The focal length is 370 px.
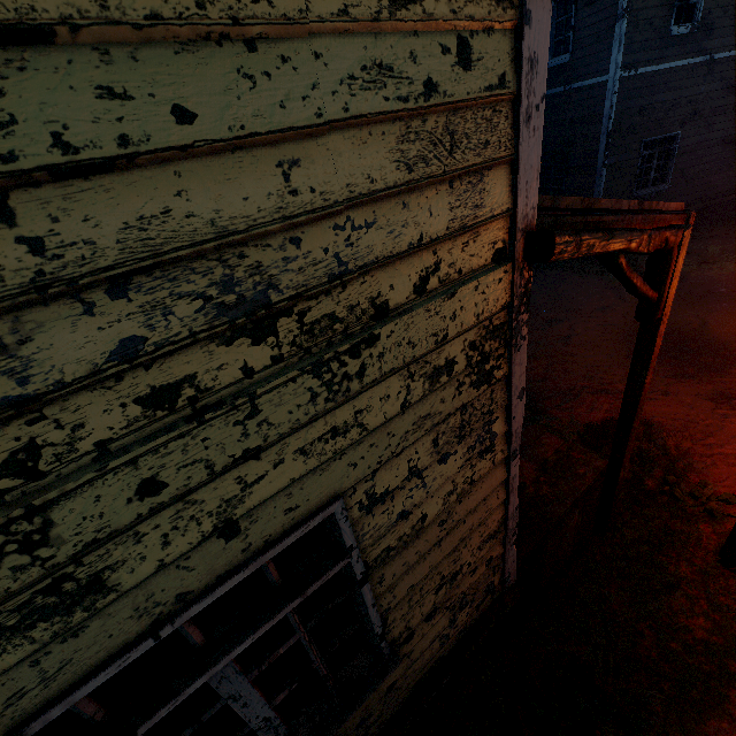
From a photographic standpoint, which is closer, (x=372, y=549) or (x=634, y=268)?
(x=372, y=549)

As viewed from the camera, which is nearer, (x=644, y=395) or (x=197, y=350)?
(x=197, y=350)

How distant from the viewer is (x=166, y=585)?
1.20m

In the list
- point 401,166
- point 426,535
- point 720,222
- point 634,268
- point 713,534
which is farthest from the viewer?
point 720,222

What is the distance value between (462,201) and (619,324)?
9.17 metres

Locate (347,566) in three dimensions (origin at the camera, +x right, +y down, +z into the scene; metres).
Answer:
(-0.10, 0.95, 1.77)

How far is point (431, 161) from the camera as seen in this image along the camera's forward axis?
1288mm

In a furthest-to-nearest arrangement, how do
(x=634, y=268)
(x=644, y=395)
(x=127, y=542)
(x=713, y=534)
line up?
(x=634, y=268)
(x=713, y=534)
(x=644, y=395)
(x=127, y=542)

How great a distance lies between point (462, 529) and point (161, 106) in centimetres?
251

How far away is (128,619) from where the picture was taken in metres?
1.16

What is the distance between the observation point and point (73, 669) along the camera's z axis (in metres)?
1.09

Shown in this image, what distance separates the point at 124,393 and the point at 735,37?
16874 mm

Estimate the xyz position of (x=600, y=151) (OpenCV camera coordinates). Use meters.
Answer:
(6.68, -6.22, 10.56)

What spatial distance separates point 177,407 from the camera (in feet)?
3.43

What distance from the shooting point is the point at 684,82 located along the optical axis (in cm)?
1030

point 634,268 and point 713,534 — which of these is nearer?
point 713,534

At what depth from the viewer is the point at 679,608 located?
3814 millimetres

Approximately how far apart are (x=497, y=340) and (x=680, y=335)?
858 centimetres

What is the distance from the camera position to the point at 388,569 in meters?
2.00

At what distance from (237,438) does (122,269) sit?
58 centimetres

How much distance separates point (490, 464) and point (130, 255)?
7.08 ft

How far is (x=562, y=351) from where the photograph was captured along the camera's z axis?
8156 mm

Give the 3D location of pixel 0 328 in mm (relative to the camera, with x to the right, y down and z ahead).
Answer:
(-769, -83, 770)
